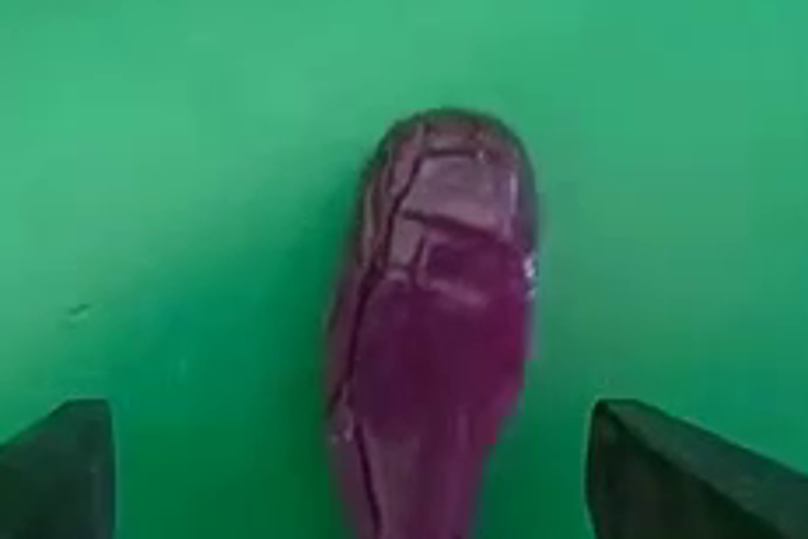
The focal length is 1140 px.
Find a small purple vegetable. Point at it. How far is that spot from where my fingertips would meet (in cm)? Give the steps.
Where the fingertips would meet: pixel (359, 472), depth: about 11.0 cm
Small purple vegetable: pixel (435, 281), depth: about 11.2 cm
Ahead = object depth - fingertip depth = 11.2 - 11.0 = 0.2 cm
Right of the fingertips: about 0.8 cm
Down from the fingertips: about -1.8 cm
Distance = sqrt(ahead^2 + right^2 + down^2) = sqrt(0.2^2 + 0.8^2 + (-1.8)^2) = 2.0 cm
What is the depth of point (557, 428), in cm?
13.2
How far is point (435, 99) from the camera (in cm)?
13.4
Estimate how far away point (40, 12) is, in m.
0.134
